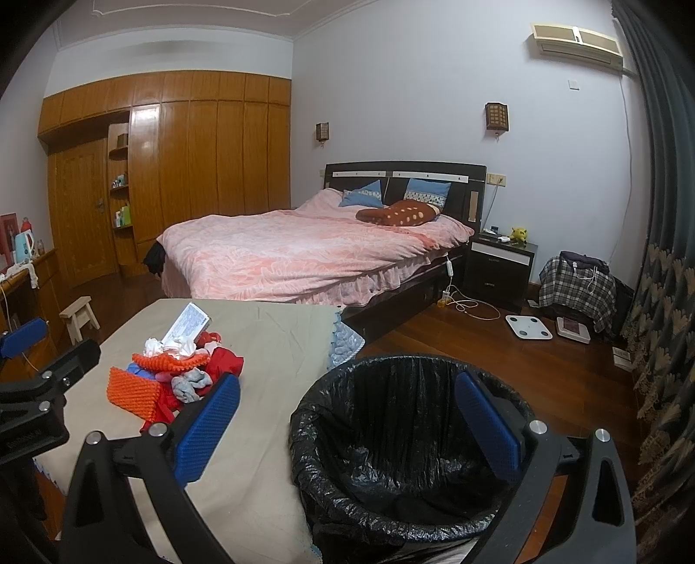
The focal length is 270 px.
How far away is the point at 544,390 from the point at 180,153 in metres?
3.943

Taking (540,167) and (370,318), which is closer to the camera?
(370,318)

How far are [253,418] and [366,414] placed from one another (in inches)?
7.53

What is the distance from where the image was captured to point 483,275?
177.1cm

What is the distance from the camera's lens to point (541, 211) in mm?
1608

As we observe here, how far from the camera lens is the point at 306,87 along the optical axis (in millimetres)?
2892

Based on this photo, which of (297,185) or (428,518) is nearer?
(428,518)

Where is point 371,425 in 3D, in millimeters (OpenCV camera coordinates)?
(41, 226, 429)

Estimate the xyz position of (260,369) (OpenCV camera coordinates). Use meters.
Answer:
(-0.154, 0.129, 0.441)

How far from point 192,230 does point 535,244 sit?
2.599 m

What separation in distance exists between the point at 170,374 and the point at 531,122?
2.513 meters

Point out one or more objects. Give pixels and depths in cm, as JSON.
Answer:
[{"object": "black-lined bin", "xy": [404, 490], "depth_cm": 36.6}]

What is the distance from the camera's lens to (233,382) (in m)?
0.113

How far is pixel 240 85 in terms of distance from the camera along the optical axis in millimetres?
2533

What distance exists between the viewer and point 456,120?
1.833m

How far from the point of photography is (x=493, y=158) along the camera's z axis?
1751 millimetres

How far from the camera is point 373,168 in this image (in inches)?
102.08

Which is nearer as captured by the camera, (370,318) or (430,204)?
(370,318)
